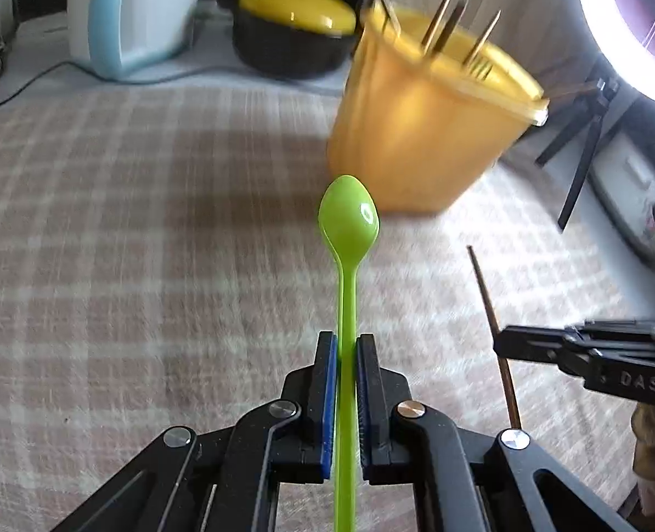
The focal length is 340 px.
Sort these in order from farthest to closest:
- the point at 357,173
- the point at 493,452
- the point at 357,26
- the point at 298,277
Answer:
the point at 357,26
the point at 357,173
the point at 298,277
the point at 493,452

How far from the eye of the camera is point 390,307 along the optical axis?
235 mm

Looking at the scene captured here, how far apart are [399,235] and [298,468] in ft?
0.745

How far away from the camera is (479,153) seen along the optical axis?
8.73 inches

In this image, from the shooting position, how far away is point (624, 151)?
407mm

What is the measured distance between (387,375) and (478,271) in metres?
0.211

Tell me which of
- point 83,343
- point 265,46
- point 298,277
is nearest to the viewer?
point 83,343

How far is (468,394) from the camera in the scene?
8.49 inches

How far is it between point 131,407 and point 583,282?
465mm

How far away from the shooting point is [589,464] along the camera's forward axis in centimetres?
20.4

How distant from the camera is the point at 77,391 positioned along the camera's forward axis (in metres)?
0.143

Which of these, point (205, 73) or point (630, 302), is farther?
point (630, 302)

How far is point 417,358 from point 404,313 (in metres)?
0.034

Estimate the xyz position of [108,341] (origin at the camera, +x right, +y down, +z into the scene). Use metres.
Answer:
(-0.129, 0.045, 0.165)

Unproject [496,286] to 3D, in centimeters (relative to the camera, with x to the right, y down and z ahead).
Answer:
(15.2, 1.9, 27.8)

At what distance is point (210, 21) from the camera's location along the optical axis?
39.9cm

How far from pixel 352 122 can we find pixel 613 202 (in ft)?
1.824

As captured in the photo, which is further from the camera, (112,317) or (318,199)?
(318,199)

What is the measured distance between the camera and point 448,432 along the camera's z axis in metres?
0.069

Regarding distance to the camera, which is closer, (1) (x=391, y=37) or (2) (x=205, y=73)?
(1) (x=391, y=37)

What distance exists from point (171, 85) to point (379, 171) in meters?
0.243

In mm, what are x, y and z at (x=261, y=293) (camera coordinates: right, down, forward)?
(-42, 17, 212)

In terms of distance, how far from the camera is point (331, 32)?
29.8cm
